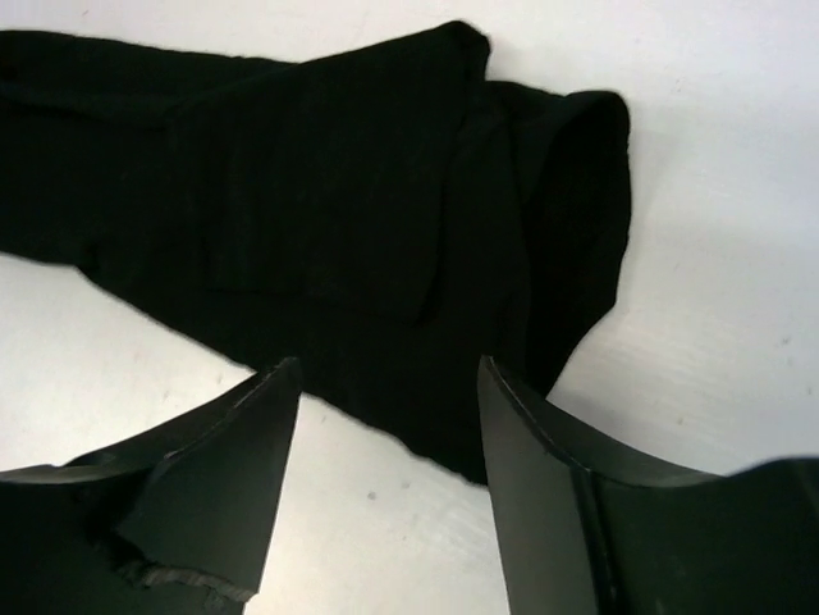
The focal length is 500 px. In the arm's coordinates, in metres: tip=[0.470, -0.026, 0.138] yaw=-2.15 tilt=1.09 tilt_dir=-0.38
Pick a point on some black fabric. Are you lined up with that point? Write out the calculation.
Black fabric: at (379, 214)
Where the gripper would land if lowered straight down: (465, 380)
Error right in the image ≈ -0.044 m
Error up in the image ≈ 0.084 m
Image right, in the arm's axes = (cos(yaw), sin(yaw)) = (cos(-2.15), sin(-2.15)) = (-0.547, -0.837)
Image up, in the arm's axes = (-sin(yaw), cos(yaw)) = (0.837, -0.547)
Move = error right × image right + error up × image up = -0.044 × (-0.547, -0.837) + 0.084 × (0.837, -0.547) = (0.094, -0.009) m
Goal = tip + move = (0.470, -0.026) + (0.094, -0.009) = (0.564, -0.035) m
Length of the move = √(0.094² + (-0.009)²) = 0.094 m
Lined up (within 0.02 m)? 0.094 ≥ 0.02, so no
